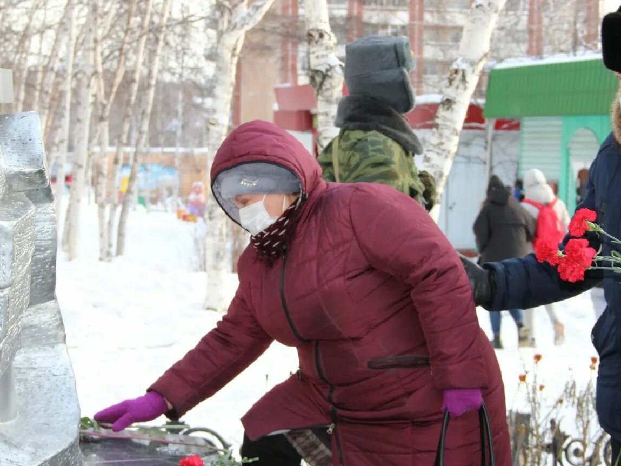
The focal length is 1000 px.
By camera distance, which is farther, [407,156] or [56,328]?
[407,156]

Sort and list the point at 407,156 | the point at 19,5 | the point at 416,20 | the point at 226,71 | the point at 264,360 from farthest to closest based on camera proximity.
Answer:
the point at 416,20, the point at 19,5, the point at 226,71, the point at 264,360, the point at 407,156

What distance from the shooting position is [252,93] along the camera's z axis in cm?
3448

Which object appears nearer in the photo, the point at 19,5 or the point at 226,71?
the point at 226,71

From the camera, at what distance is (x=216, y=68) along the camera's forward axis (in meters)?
11.1

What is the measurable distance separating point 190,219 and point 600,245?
88.7 ft

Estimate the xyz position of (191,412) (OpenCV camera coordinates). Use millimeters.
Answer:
(-708, 1063, 5944)

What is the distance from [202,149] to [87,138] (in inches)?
1192

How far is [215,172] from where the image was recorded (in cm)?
280

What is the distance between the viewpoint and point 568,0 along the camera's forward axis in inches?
1027

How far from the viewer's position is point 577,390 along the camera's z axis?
22.0ft

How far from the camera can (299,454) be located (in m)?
3.15

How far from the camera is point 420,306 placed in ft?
8.72

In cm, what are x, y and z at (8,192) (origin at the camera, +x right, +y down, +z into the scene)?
(-85, -11, 284)

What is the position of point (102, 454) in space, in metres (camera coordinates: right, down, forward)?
(-0.66, 0.70, 3.19)

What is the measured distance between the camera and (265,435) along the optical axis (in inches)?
118

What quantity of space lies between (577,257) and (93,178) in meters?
28.2

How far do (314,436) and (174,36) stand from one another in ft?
63.6

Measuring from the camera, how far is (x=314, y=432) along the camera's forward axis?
10.0ft

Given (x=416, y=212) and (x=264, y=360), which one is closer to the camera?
(x=416, y=212)

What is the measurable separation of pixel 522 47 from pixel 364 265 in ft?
98.5

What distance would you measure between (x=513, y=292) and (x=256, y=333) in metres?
0.80

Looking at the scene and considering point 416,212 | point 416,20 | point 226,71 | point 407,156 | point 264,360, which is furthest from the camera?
point 416,20
